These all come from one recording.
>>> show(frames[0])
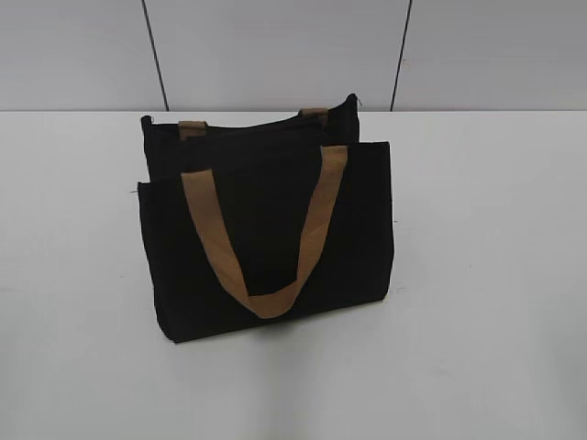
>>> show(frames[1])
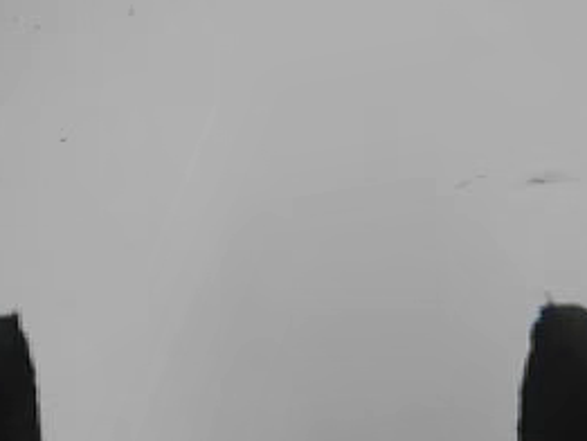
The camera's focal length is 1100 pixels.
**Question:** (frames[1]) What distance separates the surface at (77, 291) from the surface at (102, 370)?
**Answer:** 1.1in

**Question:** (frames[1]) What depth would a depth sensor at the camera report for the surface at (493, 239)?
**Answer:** 14.0in

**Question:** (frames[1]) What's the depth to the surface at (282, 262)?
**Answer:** 13.7in

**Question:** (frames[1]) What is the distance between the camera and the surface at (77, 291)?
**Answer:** 13.3in

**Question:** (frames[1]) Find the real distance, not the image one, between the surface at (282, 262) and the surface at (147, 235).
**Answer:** 1.7in

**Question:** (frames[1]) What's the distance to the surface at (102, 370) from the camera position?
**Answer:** 12.9in

